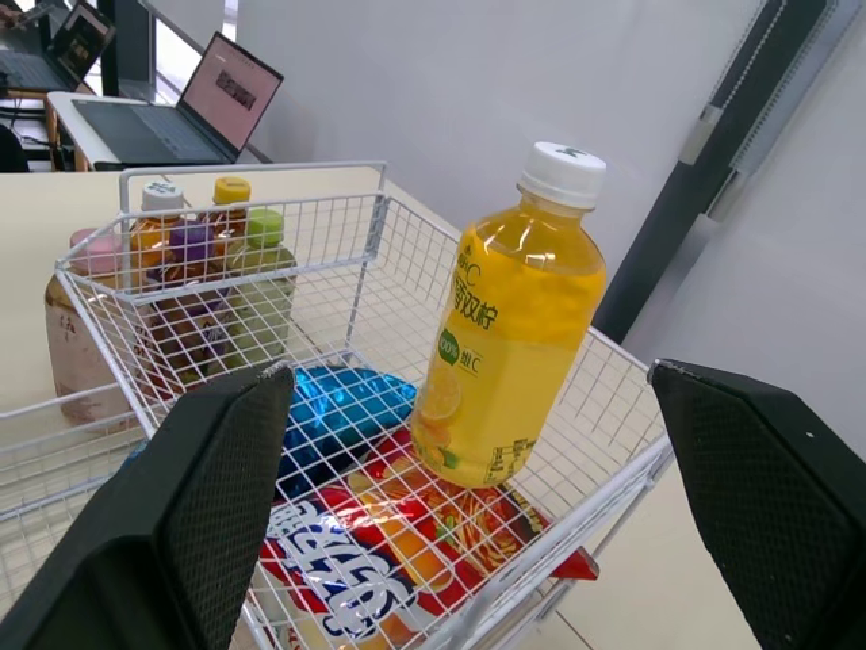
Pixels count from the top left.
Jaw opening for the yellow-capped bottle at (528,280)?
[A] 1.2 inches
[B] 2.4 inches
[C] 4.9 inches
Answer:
B
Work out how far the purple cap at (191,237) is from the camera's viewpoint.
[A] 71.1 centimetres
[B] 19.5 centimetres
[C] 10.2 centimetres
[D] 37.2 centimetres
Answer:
D
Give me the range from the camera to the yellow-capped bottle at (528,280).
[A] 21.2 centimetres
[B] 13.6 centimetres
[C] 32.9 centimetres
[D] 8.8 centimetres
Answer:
A
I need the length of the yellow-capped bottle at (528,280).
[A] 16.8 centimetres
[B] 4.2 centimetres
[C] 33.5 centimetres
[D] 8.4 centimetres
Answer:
A
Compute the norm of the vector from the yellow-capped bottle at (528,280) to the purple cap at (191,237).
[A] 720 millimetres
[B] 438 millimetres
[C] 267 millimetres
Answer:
C
